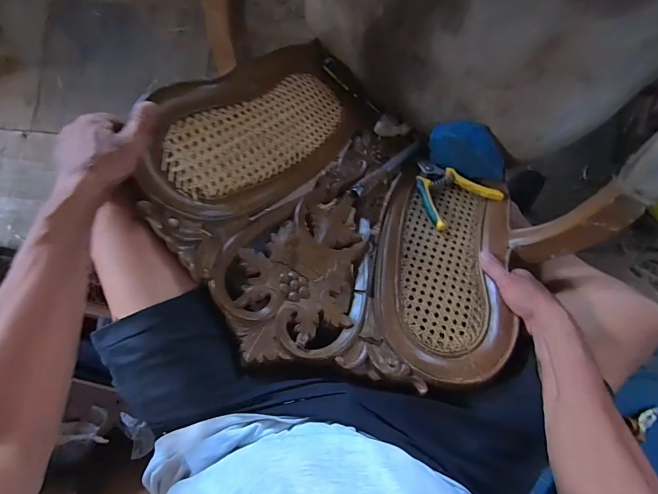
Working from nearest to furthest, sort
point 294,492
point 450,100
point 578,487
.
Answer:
point 294,492 → point 578,487 → point 450,100

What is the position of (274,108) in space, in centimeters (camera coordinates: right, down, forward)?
(-9.0, -22.8, 55.6)

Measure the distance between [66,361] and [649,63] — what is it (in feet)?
2.588

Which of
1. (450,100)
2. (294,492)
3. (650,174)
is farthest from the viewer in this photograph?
(450,100)

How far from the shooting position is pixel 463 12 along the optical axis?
51.3 centimetres

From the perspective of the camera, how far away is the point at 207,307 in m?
0.436

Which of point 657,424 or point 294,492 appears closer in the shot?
point 294,492

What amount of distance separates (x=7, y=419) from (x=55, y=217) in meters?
0.170

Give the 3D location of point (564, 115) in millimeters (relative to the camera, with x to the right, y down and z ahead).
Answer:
(385, -215, 552)

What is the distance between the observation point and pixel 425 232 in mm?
564

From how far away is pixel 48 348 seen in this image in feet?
0.954

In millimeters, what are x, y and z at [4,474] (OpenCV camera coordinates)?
(-213, 149, 221)

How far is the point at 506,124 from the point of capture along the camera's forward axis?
0.587 meters

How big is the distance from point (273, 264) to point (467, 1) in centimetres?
48.3

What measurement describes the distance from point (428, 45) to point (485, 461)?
611 millimetres

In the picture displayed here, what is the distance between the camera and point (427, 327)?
1.552 ft

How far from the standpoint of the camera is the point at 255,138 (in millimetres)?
521

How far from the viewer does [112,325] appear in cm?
39.8

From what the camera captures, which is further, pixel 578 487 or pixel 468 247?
pixel 468 247

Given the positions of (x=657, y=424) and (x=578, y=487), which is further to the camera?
(x=657, y=424)

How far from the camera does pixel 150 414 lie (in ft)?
1.325

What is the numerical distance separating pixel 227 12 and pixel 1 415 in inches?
19.97

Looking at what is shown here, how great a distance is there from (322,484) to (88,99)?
111.6 cm
